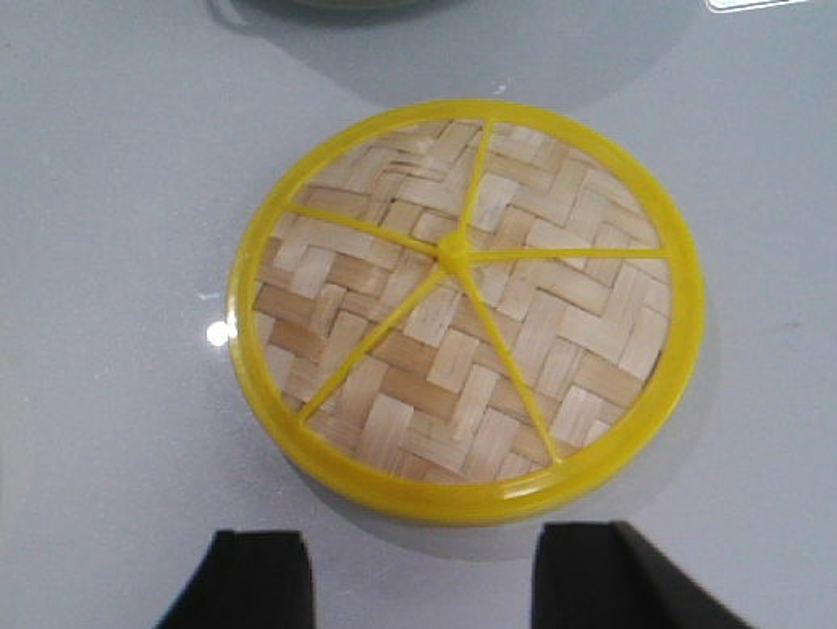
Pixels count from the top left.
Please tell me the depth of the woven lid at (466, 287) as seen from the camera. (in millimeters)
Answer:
~353 millimeters.
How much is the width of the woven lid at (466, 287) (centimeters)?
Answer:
~21.9 centimeters.
